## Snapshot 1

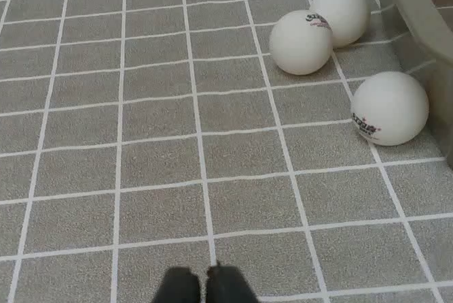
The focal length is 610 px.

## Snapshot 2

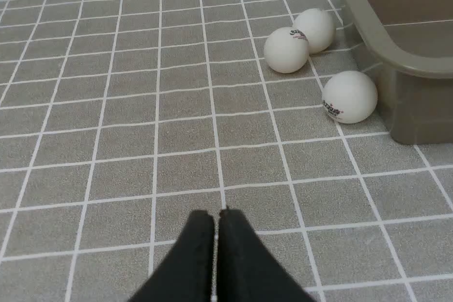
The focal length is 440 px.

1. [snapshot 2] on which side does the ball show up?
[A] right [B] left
A
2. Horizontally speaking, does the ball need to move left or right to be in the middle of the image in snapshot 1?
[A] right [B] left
B
